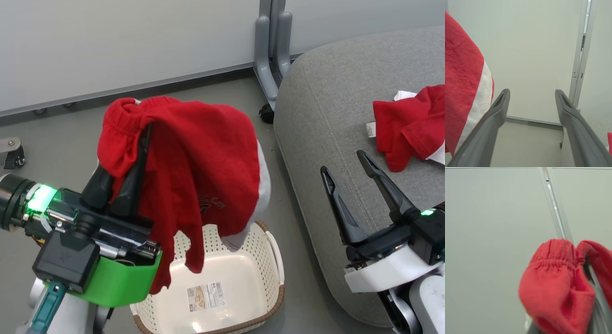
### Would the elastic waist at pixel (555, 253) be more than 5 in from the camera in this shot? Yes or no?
no

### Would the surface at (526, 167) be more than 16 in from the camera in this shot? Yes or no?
yes

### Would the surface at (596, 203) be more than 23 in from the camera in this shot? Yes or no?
yes

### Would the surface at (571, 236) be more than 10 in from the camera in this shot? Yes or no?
yes

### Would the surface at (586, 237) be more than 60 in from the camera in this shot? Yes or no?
no

